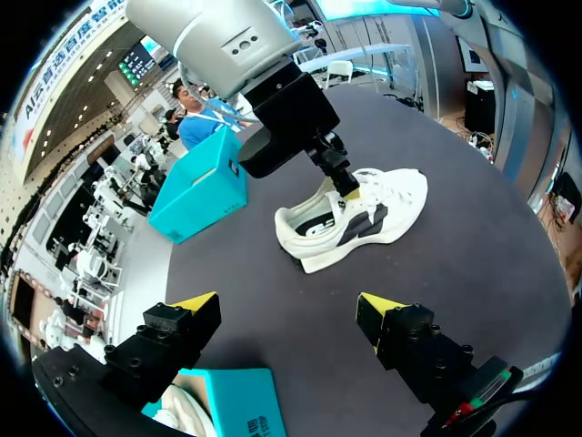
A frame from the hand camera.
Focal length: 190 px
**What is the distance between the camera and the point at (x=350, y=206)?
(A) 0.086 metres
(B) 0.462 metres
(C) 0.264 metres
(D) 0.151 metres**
C

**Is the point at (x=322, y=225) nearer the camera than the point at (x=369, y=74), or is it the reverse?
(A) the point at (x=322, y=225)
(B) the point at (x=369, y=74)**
A

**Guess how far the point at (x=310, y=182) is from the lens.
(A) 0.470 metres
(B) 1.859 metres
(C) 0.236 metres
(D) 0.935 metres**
A

